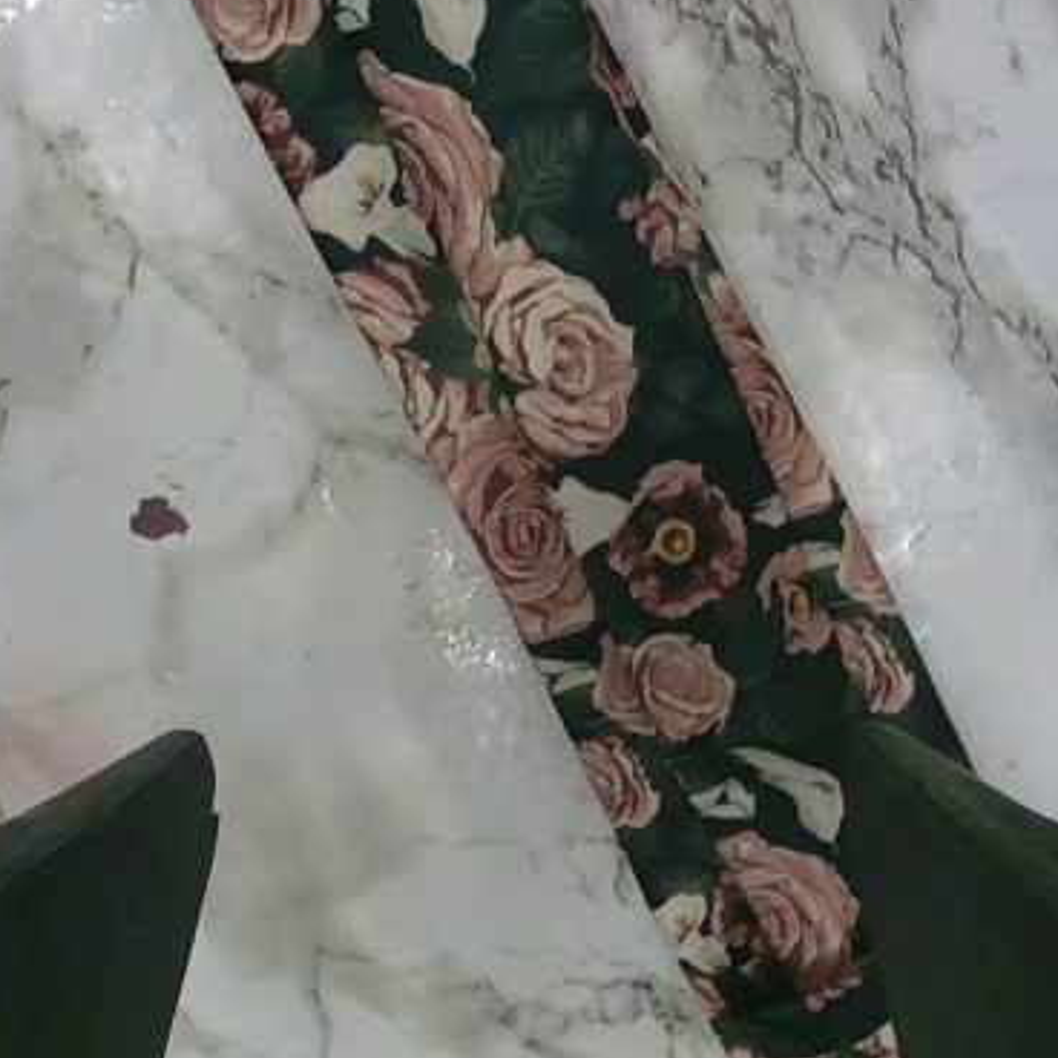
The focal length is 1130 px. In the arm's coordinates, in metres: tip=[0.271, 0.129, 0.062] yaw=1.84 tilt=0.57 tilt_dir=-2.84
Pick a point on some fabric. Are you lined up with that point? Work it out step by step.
Fabric: at (421, 64)
Spot straight below the gripper: (539, 643)
Offset right in the picture ~ -0.015 m
Offset up in the picture ~ 0.089 m
Picture right, in the arm's axes = (cos(yaw), sin(yaw)) = (cos(1.84), sin(1.84)) = (-0.266, 0.964)
Picture up, in the arm's axes = (-sin(yaw), cos(yaw)) = (-0.964, -0.266)
Move = offset right * picture right + offset up * picture up = -0.015 * (-0.266, 0.964) + 0.089 * (-0.964, -0.266) = (-0.082, -0.038) m
Target = tip + move = (0.271, 0.129) + (-0.082, -0.038) = (0.189, 0.091) m
Length of the move = sqrt((-0.082)**2 + (-0.038)**2) = 0.090 m
Lined up (within 0.02 m)? 0.090 >= 0.02, so no
